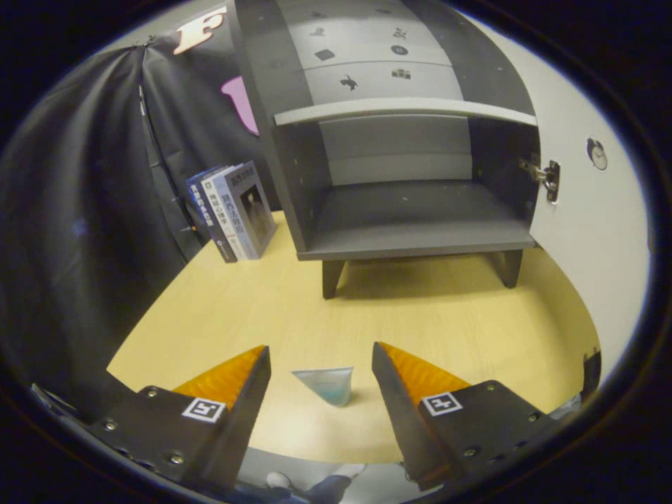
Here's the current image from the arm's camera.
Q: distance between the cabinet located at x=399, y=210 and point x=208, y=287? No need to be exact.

~19in

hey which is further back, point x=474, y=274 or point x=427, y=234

point x=474, y=274

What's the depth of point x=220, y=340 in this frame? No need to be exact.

~14in

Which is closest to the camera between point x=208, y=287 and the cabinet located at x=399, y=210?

the cabinet located at x=399, y=210

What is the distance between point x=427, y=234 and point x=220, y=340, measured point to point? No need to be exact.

~16in

